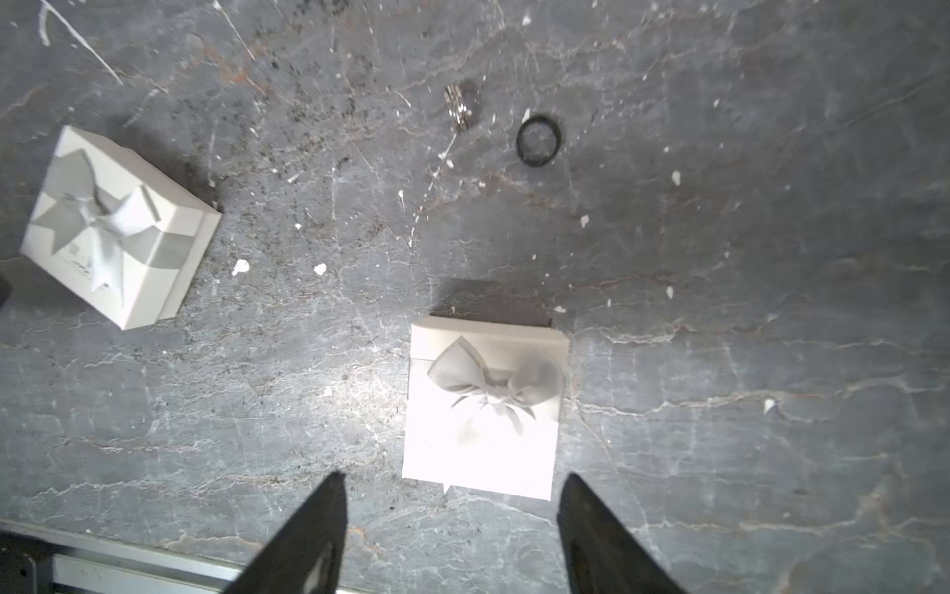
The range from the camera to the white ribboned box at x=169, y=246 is 7.2 inches.
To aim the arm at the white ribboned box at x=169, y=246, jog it 6.3 inches left and 1.2 inches up.
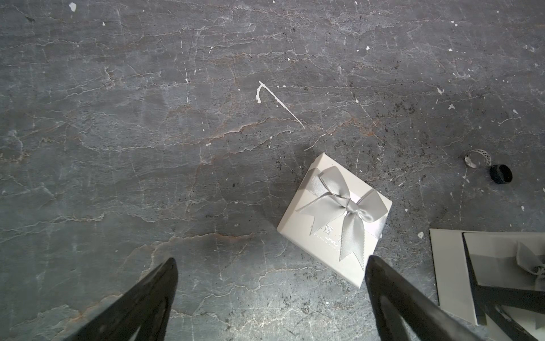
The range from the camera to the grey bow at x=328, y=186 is 6.2 inches.
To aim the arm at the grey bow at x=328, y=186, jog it 1.8 inches right and 0.0 inches up.
